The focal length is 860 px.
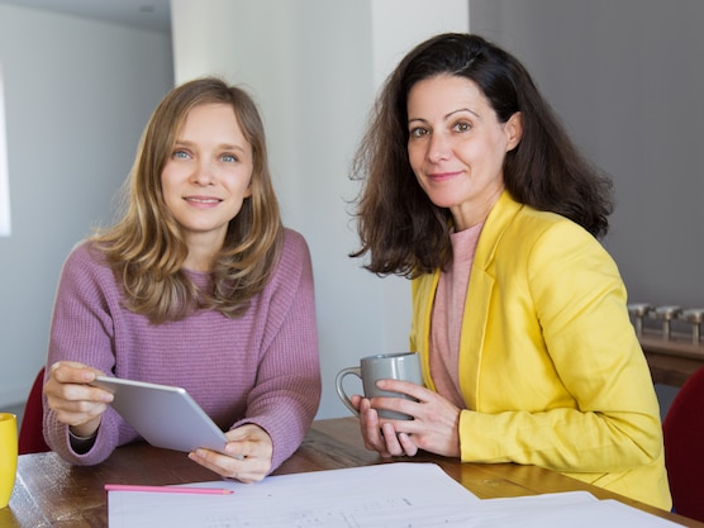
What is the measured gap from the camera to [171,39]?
6289mm

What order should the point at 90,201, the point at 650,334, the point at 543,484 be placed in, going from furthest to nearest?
the point at 90,201 > the point at 650,334 > the point at 543,484

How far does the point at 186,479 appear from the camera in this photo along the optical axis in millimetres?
1100

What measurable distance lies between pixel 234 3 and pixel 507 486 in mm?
3068

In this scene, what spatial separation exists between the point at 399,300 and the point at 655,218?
82cm

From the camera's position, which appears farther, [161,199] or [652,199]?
[652,199]

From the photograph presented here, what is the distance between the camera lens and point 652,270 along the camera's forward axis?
8.71ft

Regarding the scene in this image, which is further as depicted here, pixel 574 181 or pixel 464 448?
pixel 574 181

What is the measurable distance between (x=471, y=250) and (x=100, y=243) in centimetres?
64

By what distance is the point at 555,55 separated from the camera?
2946 millimetres

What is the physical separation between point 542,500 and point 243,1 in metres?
3.01

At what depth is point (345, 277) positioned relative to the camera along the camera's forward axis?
2.87m

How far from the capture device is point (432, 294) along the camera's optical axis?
4.64 feet

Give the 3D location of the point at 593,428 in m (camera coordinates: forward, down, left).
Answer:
(1.11, 0.21, -0.31)

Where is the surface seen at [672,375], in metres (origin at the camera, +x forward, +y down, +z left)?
(2.22, 0.29, -0.83)

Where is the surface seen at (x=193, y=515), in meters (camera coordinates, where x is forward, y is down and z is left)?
(0.91, 0.27, 0.17)

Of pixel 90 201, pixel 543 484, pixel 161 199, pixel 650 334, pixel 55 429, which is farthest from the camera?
pixel 90 201

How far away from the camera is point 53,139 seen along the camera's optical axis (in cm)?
574

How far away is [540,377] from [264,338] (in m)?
0.50

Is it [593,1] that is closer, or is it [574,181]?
[574,181]

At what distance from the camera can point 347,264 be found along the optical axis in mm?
2838

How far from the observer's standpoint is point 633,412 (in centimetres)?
111

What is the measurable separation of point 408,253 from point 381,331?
119 cm
